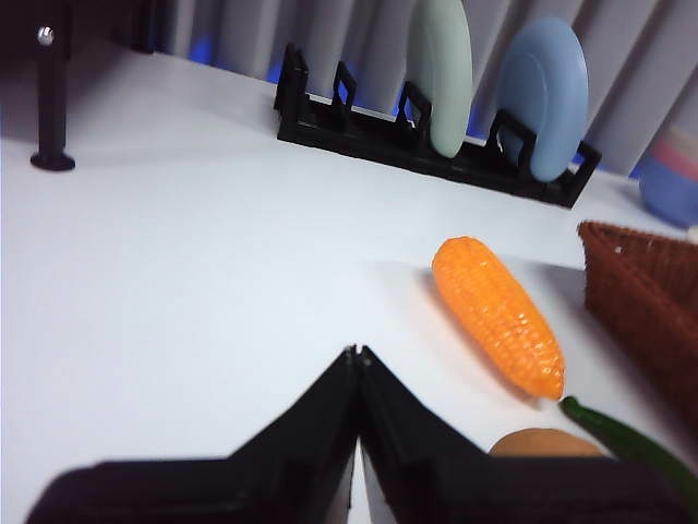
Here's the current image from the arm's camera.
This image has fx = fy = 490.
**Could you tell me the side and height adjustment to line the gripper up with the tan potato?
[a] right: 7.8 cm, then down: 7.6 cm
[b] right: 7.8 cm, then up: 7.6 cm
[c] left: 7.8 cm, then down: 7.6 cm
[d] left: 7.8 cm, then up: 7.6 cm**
a

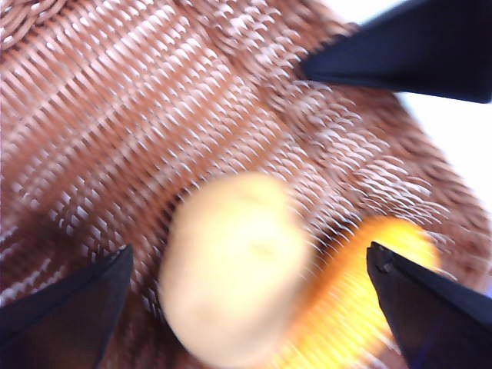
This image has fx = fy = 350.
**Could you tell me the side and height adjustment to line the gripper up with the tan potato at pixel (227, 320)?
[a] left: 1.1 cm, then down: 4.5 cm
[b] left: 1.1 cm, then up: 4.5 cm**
a

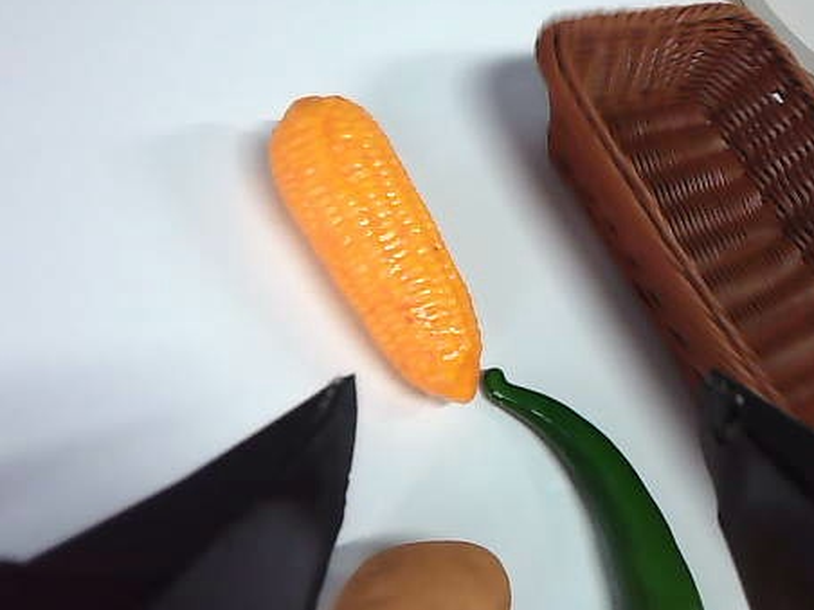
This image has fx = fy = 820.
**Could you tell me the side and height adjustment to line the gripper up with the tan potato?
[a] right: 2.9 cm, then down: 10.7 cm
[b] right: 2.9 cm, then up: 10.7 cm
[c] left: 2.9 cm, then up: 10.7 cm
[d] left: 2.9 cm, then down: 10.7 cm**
d

